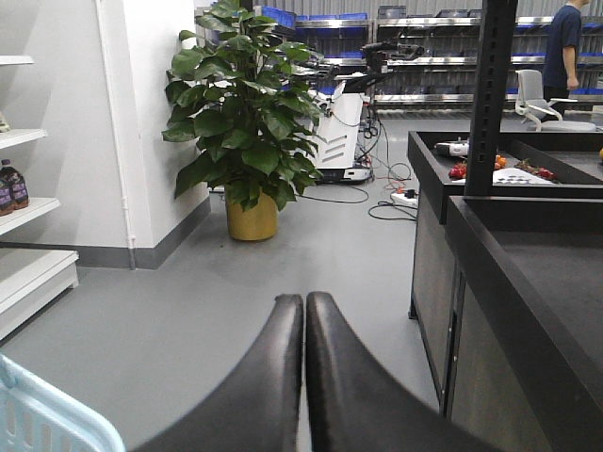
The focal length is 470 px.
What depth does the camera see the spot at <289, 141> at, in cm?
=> 247.0 cm.
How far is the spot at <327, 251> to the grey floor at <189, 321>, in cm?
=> 90.2 cm.
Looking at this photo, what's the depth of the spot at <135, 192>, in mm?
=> 2233 mm.
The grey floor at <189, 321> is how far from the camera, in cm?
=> 190.0 cm.
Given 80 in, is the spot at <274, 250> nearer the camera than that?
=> No.
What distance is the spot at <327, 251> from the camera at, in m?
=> 2.537 m.
